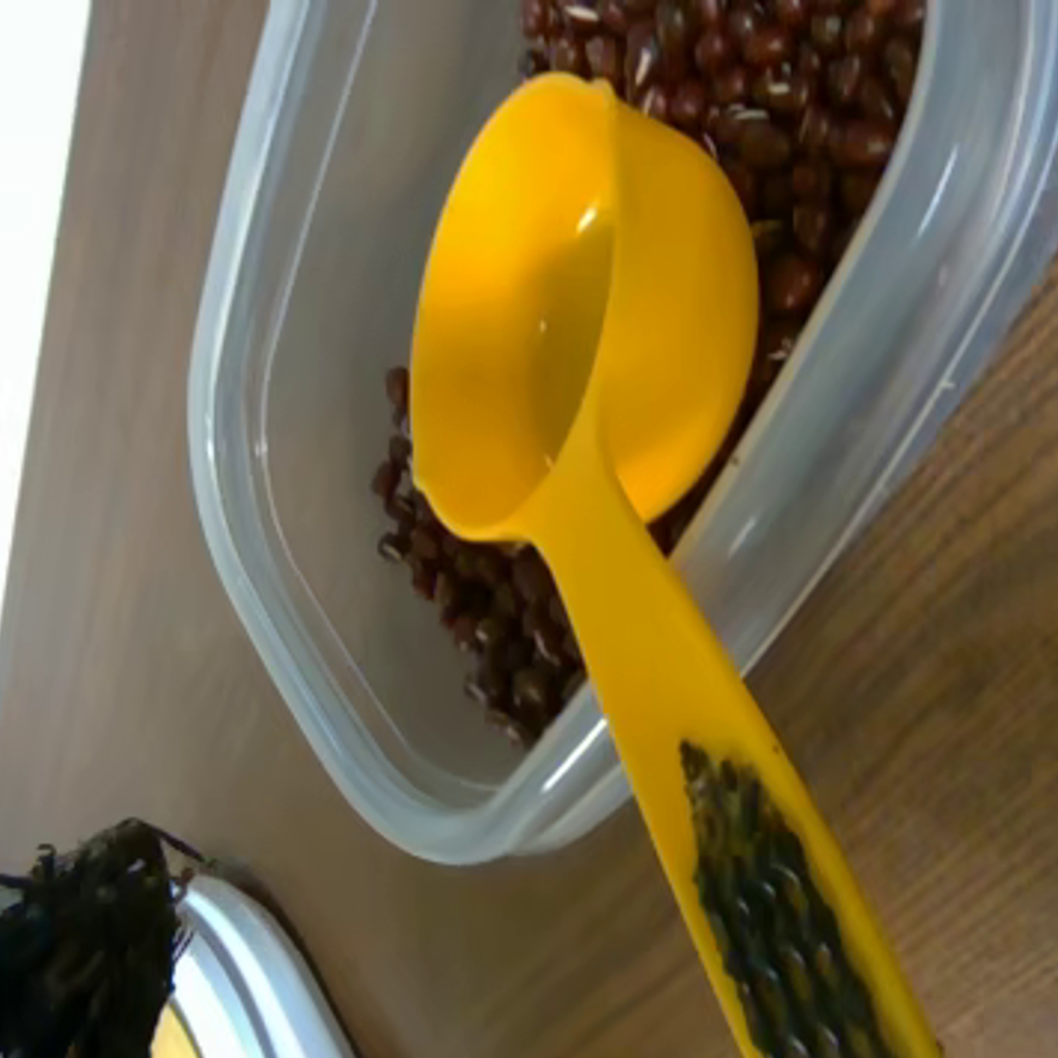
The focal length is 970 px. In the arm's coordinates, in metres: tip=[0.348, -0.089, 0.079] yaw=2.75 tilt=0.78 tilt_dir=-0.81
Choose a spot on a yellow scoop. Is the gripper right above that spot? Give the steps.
Yellow scoop: pixel (569, 316)
Where the gripper would land: (676, 868)
Error right in the picture ≈ -0.055 m
Error up in the picture ≈ 0.060 m
Picture right, in the arm's axes = (cos(yaw), sin(yaw)) = (cos(2.75), sin(2.75)) = (-0.924, 0.382)
Picture up, in the arm's axes = (-sin(yaw), cos(yaw)) = (-0.382, -0.924)
Move = error right × picture right + error up × picture up = -0.055 × (-0.924, 0.382) + 0.060 × (-0.382, -0.924) = (0.028, -0.076) m
Target = tip + move = (0.348, -0.089) + (0.028, -0.076) = (0.376, -0.165) m
Distance to move = √(0.028² + (-0.076)²) = 0.081 m
Lined up (within 0.02 m)? 0.081 ≥ 0.02, so no
